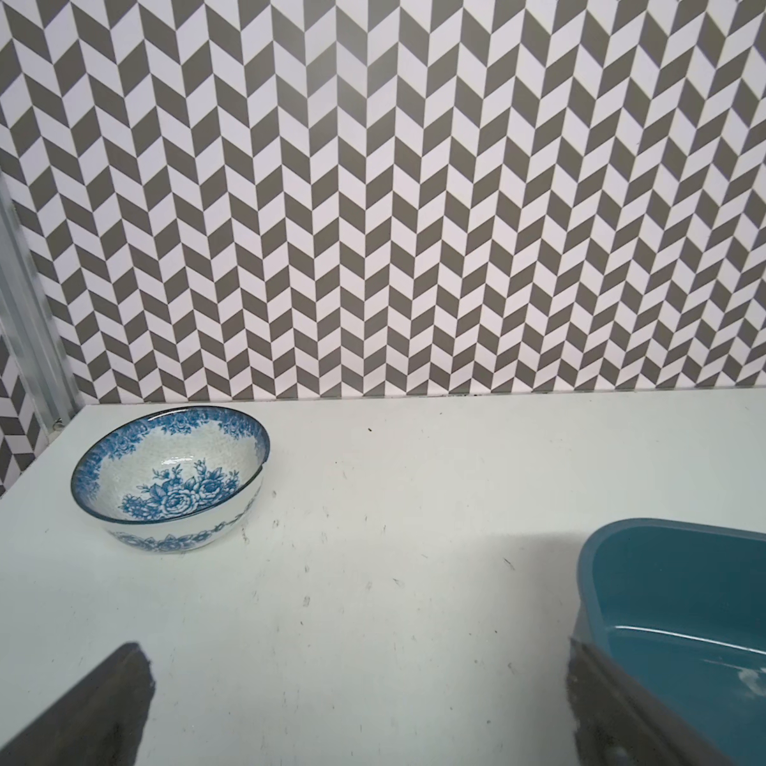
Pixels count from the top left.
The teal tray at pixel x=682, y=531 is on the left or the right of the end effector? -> Right.
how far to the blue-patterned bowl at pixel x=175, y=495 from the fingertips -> 280 millimeters.
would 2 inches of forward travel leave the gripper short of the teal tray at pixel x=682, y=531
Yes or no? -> Yes.
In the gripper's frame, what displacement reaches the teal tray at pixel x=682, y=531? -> 180 millimeters right, 65 millimeters down and 109 millimeters forward.
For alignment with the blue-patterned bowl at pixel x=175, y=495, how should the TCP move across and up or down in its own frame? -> 128 millimeters left and 127 millimeters down.
